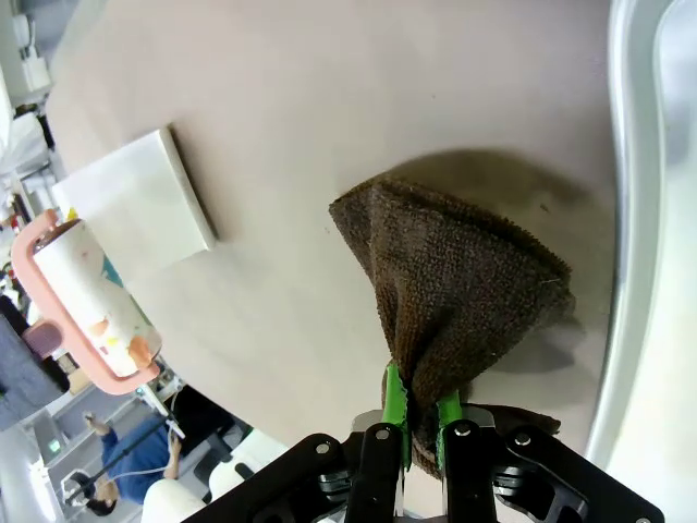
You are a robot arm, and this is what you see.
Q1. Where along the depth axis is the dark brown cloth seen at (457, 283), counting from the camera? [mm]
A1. I'd estimate 118 millimeters.

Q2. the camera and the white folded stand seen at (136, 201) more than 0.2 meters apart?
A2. Yes

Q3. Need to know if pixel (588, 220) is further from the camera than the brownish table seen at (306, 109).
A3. No

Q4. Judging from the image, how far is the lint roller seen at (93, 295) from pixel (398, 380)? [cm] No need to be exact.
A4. Straight line: 19 centimeters.

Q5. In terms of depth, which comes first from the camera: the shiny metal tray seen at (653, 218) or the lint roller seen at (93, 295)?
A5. That's the shiny metal tray.

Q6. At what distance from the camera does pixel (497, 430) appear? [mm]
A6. Looks like 100 millimeters.

